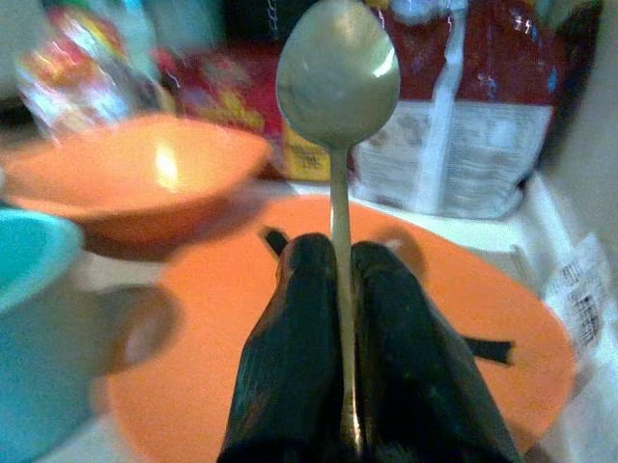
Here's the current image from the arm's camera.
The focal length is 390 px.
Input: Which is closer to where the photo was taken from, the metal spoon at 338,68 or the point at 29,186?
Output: Should be the metal spoon at 338,68.
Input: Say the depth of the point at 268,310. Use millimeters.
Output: I'd estimate 74 millimeters.
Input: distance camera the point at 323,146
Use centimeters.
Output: Close to 12.9 centimeters.
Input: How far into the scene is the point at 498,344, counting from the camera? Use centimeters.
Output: Close to 19.3 centimeters.
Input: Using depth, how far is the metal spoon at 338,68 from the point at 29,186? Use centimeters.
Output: My estimate is 26.3 centimeters.
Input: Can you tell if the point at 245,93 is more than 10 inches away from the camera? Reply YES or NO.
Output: YES
